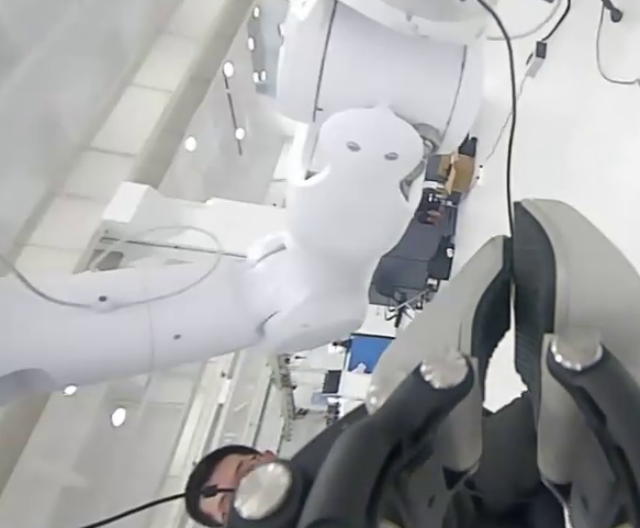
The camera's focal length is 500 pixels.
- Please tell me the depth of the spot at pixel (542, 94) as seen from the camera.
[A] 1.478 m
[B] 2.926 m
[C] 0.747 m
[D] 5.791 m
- B
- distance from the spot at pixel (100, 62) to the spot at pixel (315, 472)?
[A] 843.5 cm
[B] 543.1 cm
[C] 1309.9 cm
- B
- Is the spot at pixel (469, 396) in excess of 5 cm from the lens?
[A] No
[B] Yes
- B
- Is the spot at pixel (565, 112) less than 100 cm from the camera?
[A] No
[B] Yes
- A
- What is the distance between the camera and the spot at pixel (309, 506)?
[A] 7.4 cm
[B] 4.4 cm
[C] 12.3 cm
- A
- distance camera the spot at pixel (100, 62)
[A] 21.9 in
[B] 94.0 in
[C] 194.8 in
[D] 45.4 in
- C
